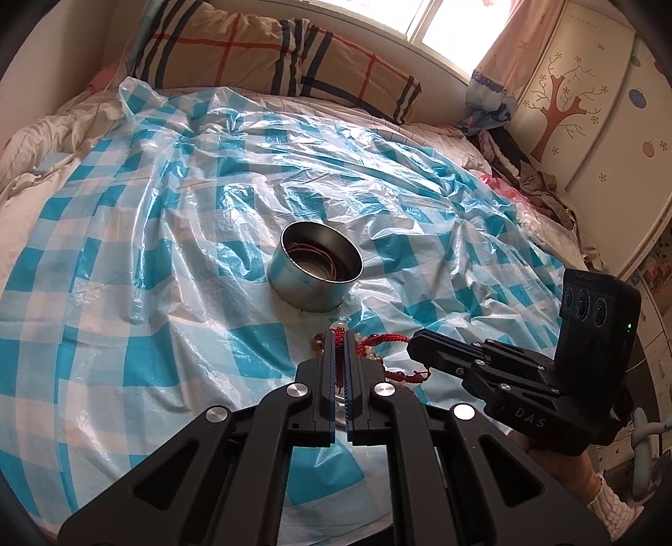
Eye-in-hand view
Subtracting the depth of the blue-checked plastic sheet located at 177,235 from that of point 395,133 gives 55.6 centimetres.
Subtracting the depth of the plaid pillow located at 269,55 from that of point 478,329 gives -32.1 centimetres.
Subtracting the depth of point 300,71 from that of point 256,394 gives -57.6 centimetres.
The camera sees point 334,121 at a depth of 74.7 centimetres.
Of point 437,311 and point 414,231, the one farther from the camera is point 414,231.
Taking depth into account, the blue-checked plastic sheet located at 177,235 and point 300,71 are 87.2 centimetres apart.
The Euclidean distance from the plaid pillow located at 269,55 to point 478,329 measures 99.4 centimetres.
